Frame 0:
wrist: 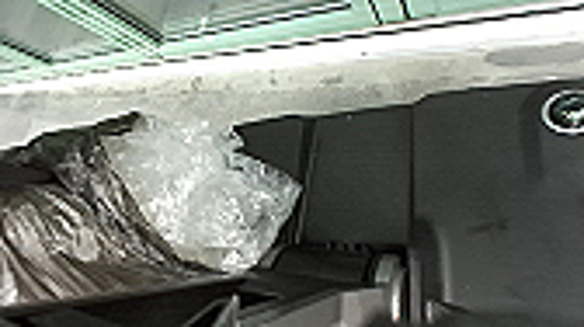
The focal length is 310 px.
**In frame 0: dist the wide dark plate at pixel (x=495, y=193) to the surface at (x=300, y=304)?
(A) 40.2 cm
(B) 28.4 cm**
(B)

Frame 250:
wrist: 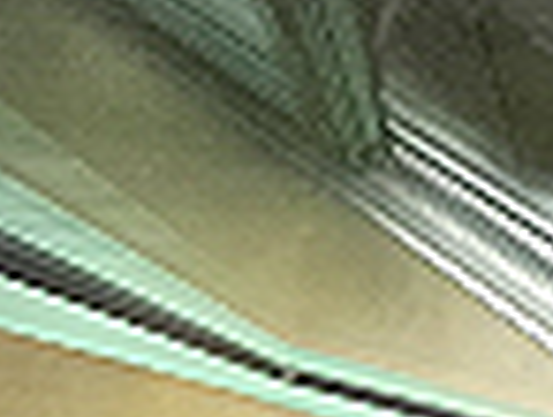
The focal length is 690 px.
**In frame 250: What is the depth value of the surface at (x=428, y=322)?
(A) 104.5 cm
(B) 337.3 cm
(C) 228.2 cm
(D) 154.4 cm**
(A)

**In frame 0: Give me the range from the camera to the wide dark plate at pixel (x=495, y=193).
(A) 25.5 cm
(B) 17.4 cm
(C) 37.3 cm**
(C)

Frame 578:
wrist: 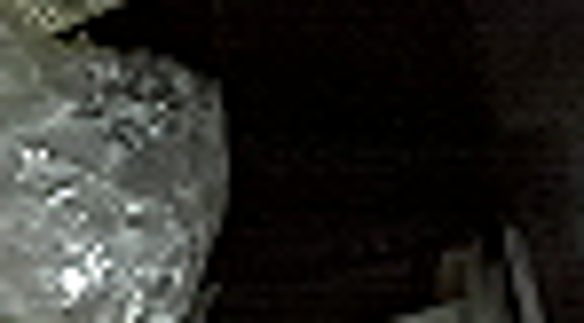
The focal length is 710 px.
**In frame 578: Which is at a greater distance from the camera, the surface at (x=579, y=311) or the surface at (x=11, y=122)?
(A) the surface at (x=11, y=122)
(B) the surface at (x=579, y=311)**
(B)

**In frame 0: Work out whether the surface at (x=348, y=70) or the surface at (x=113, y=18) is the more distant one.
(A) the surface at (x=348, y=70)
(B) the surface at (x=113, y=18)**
(B)

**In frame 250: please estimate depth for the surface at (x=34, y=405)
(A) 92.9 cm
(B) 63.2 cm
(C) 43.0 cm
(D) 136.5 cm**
(D)

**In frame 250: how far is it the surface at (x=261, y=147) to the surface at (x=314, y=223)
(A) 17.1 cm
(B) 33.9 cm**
(A)

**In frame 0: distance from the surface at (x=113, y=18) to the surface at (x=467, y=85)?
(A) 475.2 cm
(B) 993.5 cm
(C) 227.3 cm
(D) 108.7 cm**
(D)

